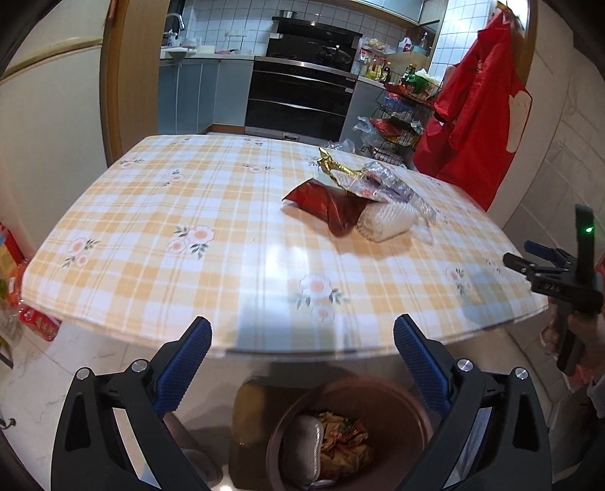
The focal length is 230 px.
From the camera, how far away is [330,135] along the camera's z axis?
6.516ft

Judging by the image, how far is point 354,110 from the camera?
175.9 cm

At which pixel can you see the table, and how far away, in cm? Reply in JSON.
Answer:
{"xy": [170, 211], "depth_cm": 32.1}

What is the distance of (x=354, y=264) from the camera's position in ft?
1.058

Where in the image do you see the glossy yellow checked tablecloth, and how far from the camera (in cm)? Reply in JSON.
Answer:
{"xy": [242, 241], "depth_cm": 30.8}

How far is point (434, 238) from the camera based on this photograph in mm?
426

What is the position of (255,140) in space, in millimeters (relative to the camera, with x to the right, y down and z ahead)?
(-128, -311, 596)

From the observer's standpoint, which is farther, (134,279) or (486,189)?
(486,189)

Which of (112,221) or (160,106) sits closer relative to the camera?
(112,221)

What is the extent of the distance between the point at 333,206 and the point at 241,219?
0.459 feet

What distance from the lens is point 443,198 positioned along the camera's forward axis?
615 mm

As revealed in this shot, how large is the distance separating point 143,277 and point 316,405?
355 millimetres

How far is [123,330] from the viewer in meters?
0.182

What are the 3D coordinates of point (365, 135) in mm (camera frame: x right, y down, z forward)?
(478, -865, 1536)

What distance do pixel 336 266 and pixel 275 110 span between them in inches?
79.04

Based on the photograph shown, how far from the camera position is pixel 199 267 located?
262 millimetres

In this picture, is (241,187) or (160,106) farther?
(160,106)

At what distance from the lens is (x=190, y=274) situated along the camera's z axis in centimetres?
25.3

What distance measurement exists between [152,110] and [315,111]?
1448mm
